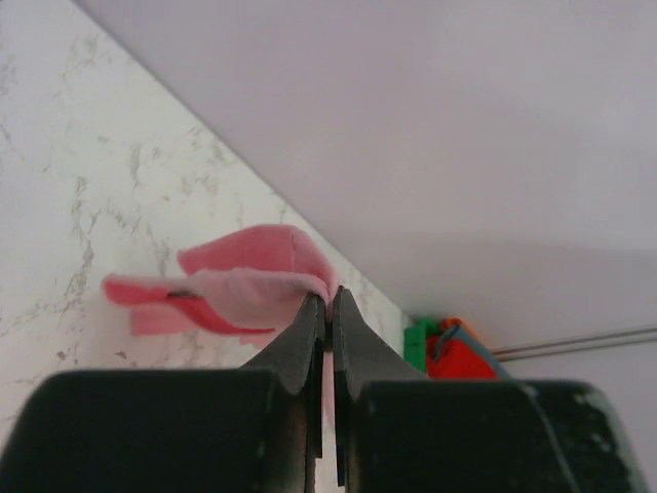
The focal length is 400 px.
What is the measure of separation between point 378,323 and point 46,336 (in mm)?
639

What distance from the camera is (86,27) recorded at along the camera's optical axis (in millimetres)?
570

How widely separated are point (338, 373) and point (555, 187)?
2.241 ft

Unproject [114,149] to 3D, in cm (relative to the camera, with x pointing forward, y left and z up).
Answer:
(54.7, 30.1, 13.5)

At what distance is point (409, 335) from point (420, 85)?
59.8 cm

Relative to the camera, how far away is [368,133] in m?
0.64

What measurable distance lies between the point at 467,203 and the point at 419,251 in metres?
0.16

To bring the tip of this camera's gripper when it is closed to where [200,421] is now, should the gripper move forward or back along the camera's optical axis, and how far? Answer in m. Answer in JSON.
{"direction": "back", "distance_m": 0.118}

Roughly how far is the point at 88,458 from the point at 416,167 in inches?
26.67

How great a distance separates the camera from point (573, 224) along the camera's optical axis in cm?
69.5

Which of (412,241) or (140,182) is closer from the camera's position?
(140,182)

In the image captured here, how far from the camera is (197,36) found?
57.3cm

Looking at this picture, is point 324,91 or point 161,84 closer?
point 324,91

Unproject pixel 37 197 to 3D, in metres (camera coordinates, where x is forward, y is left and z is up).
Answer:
(0.456, 0.340, 0.058)

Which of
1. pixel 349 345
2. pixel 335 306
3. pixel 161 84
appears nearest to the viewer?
pixel 349 345

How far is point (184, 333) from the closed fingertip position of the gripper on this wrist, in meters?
0.46

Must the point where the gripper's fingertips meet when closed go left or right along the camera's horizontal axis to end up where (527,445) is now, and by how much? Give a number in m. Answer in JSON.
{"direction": "right", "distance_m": 0.016}

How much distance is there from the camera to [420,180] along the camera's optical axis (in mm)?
689

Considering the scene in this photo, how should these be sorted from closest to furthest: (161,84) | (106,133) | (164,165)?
(106,133) < (164,165) < (161,84)

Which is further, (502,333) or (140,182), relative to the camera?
(502,333)

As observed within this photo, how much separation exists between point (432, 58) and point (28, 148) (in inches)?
20.11

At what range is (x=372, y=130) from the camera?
63.4 centimetres

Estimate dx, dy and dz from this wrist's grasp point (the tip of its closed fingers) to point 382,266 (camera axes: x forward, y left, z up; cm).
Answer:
(74.1, -10.7, -2.2)

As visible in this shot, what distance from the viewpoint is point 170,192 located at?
595mm

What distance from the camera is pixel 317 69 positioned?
0.58 m

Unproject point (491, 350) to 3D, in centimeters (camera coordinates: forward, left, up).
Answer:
(106.6, -41.7, -27.3)

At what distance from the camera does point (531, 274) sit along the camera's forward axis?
81.5 centimetres
